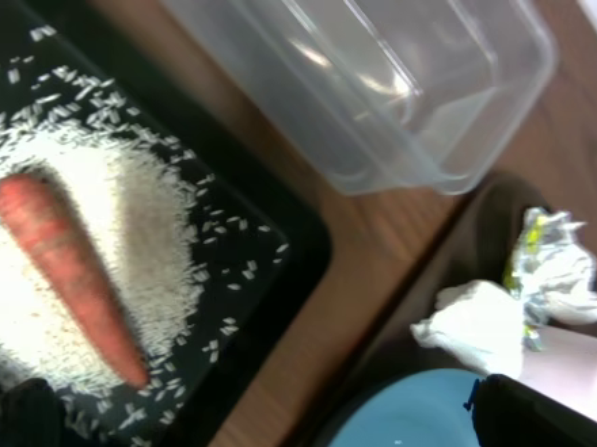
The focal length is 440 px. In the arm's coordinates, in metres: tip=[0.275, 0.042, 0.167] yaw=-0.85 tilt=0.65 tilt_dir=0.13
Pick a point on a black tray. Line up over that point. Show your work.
Black tray: at (88, 46)
Going straight down, the gripper lands at: (141, 322)
Error right in the picture ≈ -0.035 m
Error up in the picture ≈ 0.154 m
Picture right, in the arm's axes = (cos(yaw), sin(yaw)) = (cos(-0.85), sin(-0.85)) = (0.660, -0.751)
Picture up, in the arm's axes = (-sin(yaw), cos(yaw)) = (0.751, 0.660)
Move = error right × picture right + error up × picture up = -0.035 × (0.660, -0.751) + 0.154 × (0.751, 0.660) = (0.093, 0.128) m
Goal = tip + move = (0.275, 0.042) + (0.093, 0.128) = (0.368, 0.170) m
Length of the move = √(0.093² + 0.128²) = 0.158 m
Lined up to begin with (within 0.02 m)? 0.158 ≥ 0.02, so no
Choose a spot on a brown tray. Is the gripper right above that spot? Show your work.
Brown tray: at (468, 258)
Going straight down, the gripper lands at: (141, 322)
Error right in the picture ≈ 0.252 m
Error up in the picture ≈ 0.043 m
Picture right, in the arm's axes = (cos(yaw), sin(yaw)) = (cos(-0.85), sin(-0.85)) = (0.660, -0.751)
Picture up, in the arm's axes = (-sin(yaw), cos(yaw)) = (0.751, 0.660)
Move = error right × picture right + error up × picture up = 0.252 × (0.660, -0.751) + 0.043 × (0.751, 0.660) = (0.199, -0.161) m
Goal = tip + move = (0.275, 0.042) + (0.199, -0.161) = (0.474, -0.119) m
Length of the move = √(0.199² + (-0.161)²) = 0.256 m
Lined up (within 0.02 m)? 0.256 ≥ 0.02, so no
